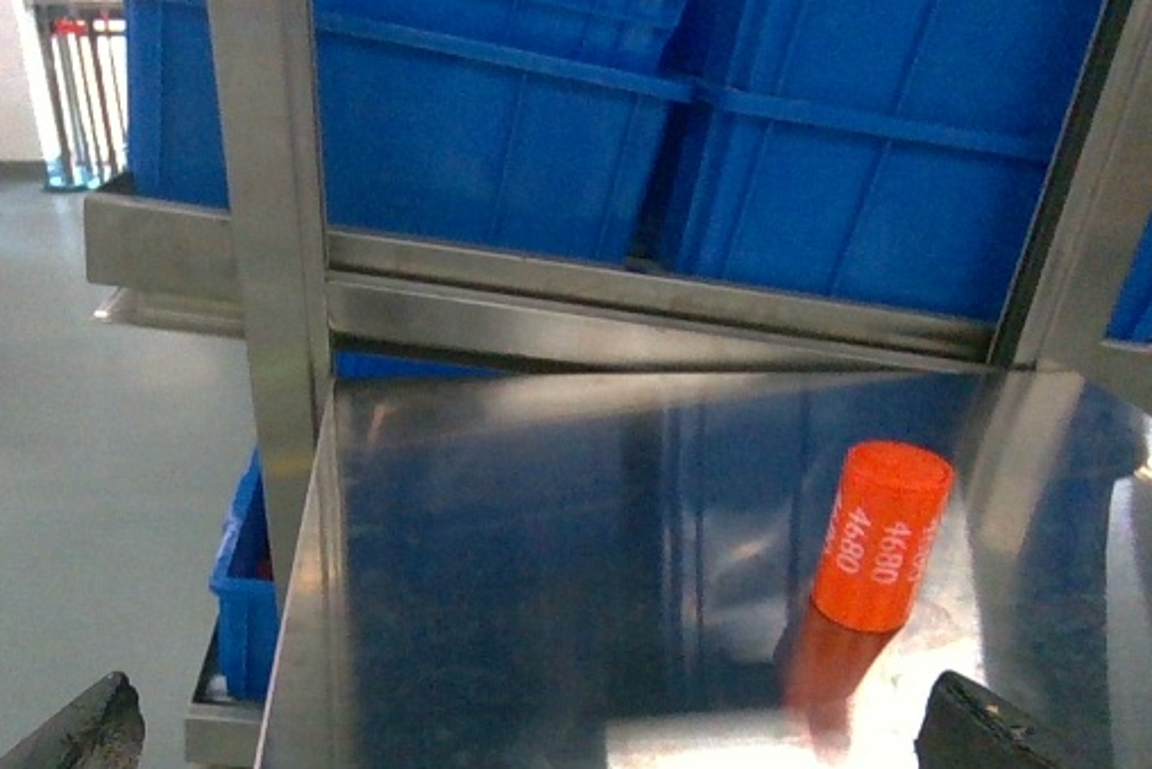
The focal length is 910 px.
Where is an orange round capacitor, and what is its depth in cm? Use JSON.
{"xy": [894, 491], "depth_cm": 40.8}
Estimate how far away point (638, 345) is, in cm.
73.5
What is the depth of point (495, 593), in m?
0.479
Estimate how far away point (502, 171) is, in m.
0.791
